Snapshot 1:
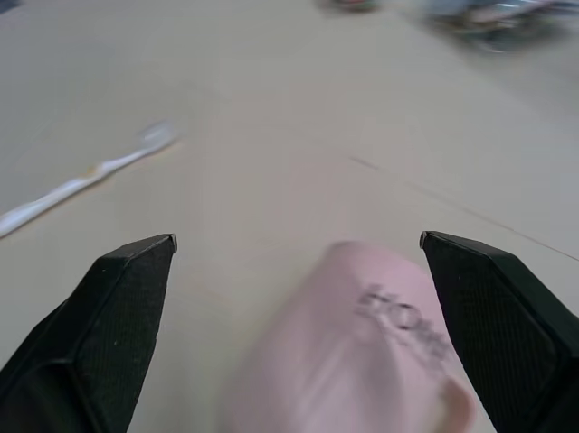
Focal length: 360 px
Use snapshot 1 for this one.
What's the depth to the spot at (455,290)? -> 8 centimeters
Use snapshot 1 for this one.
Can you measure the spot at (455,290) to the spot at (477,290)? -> 1 centimeter
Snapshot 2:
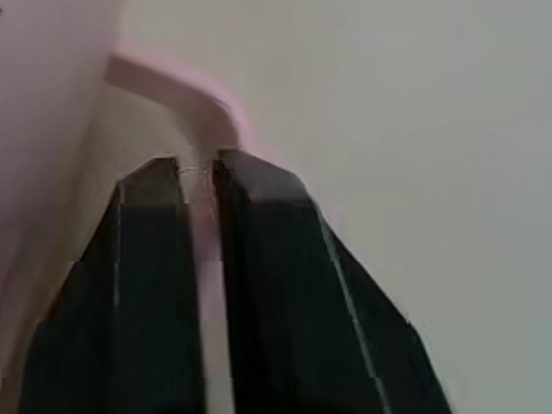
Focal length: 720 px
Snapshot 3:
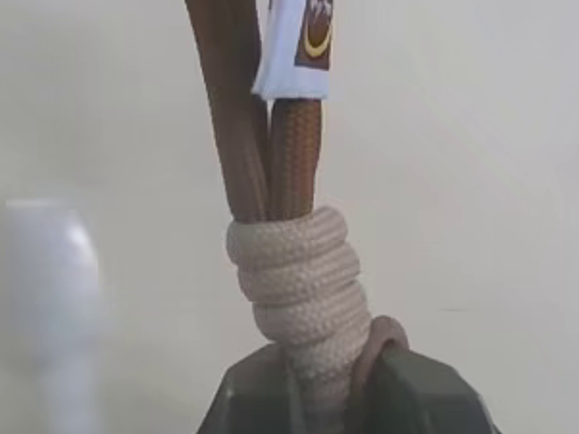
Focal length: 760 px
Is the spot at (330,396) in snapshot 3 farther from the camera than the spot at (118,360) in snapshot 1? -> yes
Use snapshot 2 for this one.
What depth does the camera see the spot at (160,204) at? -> 8 centimeters
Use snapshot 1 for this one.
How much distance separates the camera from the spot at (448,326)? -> 9 centimeters
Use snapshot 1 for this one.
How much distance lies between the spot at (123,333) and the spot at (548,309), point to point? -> 8 centimeters
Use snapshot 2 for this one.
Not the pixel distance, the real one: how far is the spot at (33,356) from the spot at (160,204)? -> 2 centimeters
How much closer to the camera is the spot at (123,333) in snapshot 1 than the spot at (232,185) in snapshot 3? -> 2 centimeters
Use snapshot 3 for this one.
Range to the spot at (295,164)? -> 9 centimeters
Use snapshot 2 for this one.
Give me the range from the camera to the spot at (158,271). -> 7 centimeters
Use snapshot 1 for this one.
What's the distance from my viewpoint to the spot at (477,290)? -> 8 centimeters
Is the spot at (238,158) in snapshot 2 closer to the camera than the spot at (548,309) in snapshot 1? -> no
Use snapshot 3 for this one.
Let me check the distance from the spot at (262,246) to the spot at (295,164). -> 1 centimeter
